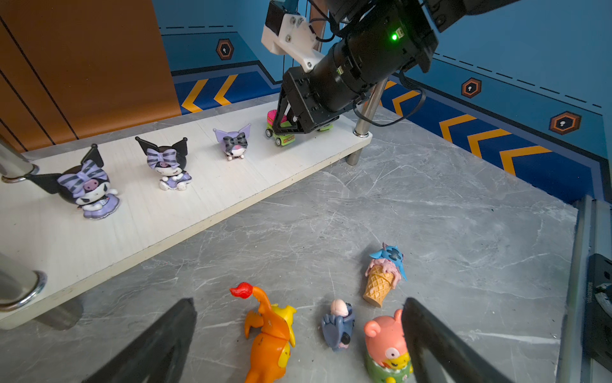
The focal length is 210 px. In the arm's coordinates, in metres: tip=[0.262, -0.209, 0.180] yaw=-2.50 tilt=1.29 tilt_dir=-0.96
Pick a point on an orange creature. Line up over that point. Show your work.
Orange creature: at (269, 341)
Going straight down, the gripper lands at: (277, 373)
Error right in the picture ≈ -0.009 m
Error up in the picture ≈ 0.021 m
Picture right, in the arm's axes = (cos(yaw), sin(yaw)) = (cos(-2.50), sin(-2.50)) = (-0.801, -0.598)
Picture up, in the arm's axes = (-sin(yaw), cos(yaw)) = (0.598, -0.801)
Move = error right × picture right + error up × picture up = -0.009 × (-0.801, -0.598) + 0.021 × (0.598, -0.801) = (0.020, -0.011) m
Goal = tip + move = (0.262, -0.209) + (0.020, -0.011) = (0.282, -0.220) m
Length of the move = √(0.020² + (-0.011)²) = 0.023 m
Lined up before moving (within 0.02 m)? 0.023 ≥ 0.02, so no
